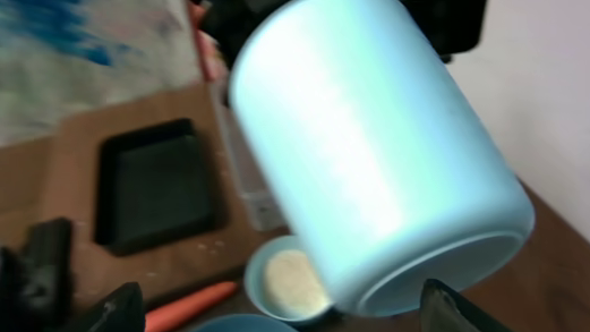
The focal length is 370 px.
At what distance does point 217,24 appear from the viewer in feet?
0.529

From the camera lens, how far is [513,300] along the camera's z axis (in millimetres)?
476

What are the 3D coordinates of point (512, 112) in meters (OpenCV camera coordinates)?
(0.354, -0.086, 0.608)

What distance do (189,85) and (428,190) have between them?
89.2 centimetres

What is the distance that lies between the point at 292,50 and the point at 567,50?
53.8 cm

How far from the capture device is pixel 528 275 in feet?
1.643

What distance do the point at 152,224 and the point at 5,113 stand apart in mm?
513

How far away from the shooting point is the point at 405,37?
0.109 m

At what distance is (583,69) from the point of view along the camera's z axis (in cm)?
48.0

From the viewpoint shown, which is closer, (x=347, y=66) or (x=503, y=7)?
(x=347, y=66)

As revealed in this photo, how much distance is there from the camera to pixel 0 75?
754 millimetres

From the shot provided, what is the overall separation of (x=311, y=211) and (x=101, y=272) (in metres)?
0.549

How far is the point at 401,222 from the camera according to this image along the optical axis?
84 millimetres

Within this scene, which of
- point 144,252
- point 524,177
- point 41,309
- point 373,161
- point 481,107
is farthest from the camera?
point 481,107

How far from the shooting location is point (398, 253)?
0.277 ft

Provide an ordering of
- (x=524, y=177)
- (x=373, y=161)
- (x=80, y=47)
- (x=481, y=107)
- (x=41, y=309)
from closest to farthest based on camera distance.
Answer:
(x=373, y=161) < (x=41, y=309) < (x=524, y=177) < (x=481, y=107) < (x=80, y=47)

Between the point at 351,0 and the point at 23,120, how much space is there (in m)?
0.964

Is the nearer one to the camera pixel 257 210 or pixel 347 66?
pixel 347 66

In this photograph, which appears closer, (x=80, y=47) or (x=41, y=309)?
(x=41, y=309)

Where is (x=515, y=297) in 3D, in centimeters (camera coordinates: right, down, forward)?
(28.8, 17.2, 47.9)

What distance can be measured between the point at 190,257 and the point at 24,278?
0.236 m

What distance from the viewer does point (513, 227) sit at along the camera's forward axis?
0.089m

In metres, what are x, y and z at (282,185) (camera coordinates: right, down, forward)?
(-0.004, 0.006, 0.112)
